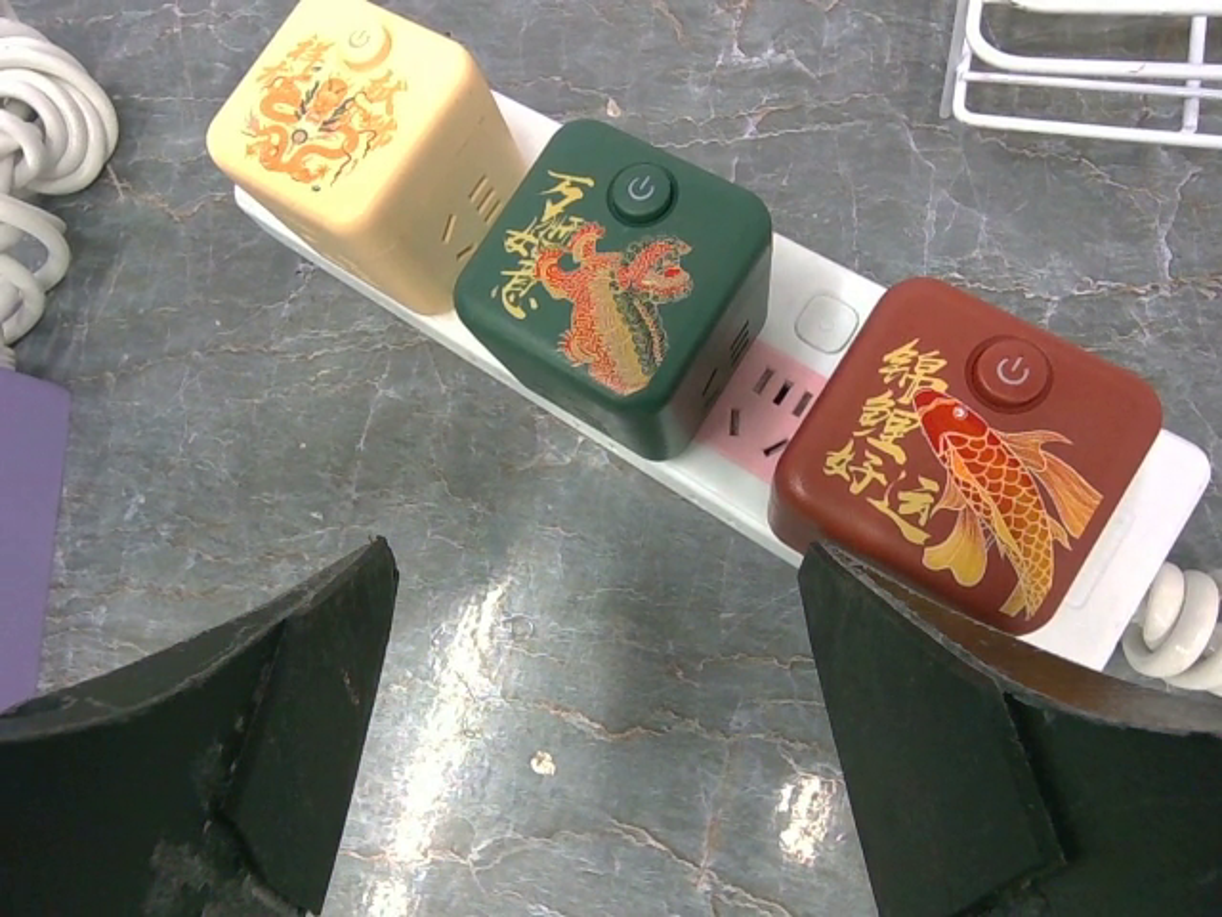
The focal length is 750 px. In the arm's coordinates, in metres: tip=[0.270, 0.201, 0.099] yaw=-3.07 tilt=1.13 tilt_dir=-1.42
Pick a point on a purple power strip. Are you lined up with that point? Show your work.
Purple power strip: at (31, 402)
Going straight down, the gripper lands at: (649, 597)
Gap right in the picture ~ -0.222 m
Gap up in the picture ~ 0.073 m
Picture right, in the arm's axes = (cos(yaw), sin(yaw)) = (cos(-3.07), sin(-3.07)) = (-0.997, -0.072)
Picture up, in the arm's axes = (-sin(yaw), cos(yaw)) = (0.072, -0.997)
Move = gap right * picture right + gap up * picture up = -0.222 * (-0.997, -0.072) + 0.073 * (0.072, -0.997) = (0.227, -0.057) m
New position = tip + move = (0.270, 0.201) + (0.227, -0.057) = (0.497, 0.144) m
Length of the move = sqrt(0.227**2 + (-0.057)**2) = 0.234 m
Lined up (within 0.02 m)? 0.234 >= 0.02, so no
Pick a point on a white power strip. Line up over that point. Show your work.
White power strip: at (816, 295)
Going straight down, the gripper lands at: (649, 597)
Gap right in the picture ~ 0.051 m
Gap up in the picture ~ 0.074 m
Picture right, in the arm's axes = (cos(yaw), sin(yaw)) = (cos(-3.07), sin(-3.07)) = (-0.997, -0.072)
Picture up, in the arm's axes = (-sin(yaw), cos(yaw)) = (0.072, -0.997)
Move = gap right * picture right + gap up * picture up = 0.051 * (-0.997, -0.072) + 0.074 * (0.072, -0.997) = (-0.046, -0.077) m
New position = tip + move = (0.270, 0.201) + (-0.046, -0.077) = (0.224, 0.124) m
Length of the move = sqrt((-0.046)**2 + (-0.077)**2) = 0.090 m
Lined up before the move (within 0.02 m)? 0.090 >= 0.02, so no
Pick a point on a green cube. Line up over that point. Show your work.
Green cube: at (613, 285)
Going straight down, the gripper lands at: (649, 597)
Gap right in the picture ~ 0.007 m (as if seen from straight overhead; perspective puts the point's pixel left of the landing spot)
Gap up in the picture ~ 0.048 m
Picture right, in the arm's axes = (cos(yaw), sin(yaw)) = (cos(-3.07), sin(-3.07)) = (-0.997, -0.072)
Picture up, in the arm's axes = (-sin(yaw), cos(yaw)) = (0.072, -0.997)
Move = gap right * picture right + gap up * picture up = 0.007 * (-0.997, -0.072) + 0.048 * (0.072, -0.997) = (-0.004, -0.048) m
New position = tip + move = (0.270, 0.201) + (-0.004, -0.048) = (0.266, 0.153) m
Length of the move = sqrt((-0.004)**2 + (-0.048)**2) = 0.048 m
Lined up before the move (within 0.02 m)? 0.048 >= 0.02, so no
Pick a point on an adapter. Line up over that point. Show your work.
Adapter: at (363, 128)
Going straight down, the gripper lands at: (649, 597)
Gap right in the picture ~ -0.043 m
Gap up in the picture ~ 0.086 m
Picture right, in the arm's axes = (cos(yaw), sin(yaw)) = (cos(-3.07), sin(-3.07)) = (-0.997, -0.072)
Picture up, in the arm's axes = (-sin(yaw), cos(yaw)) = (0.072, -0.997)
Move = gap right * picture right + gap up * picture up = -0.043 * (-0.997, -0.072) + 0.086 * (0.072, -0.997) = (0.049, -0.083) m
New position = tip + move = (0.270, 0.201) + (0.049, -0.083) = (0.319, 0.118) m
Length of the move = sqrt(0.049**2 + (-0.083)**2) = 0.096 m
Lined up before the move (within 0.02 m)? 0.096 >= 0.02, so no
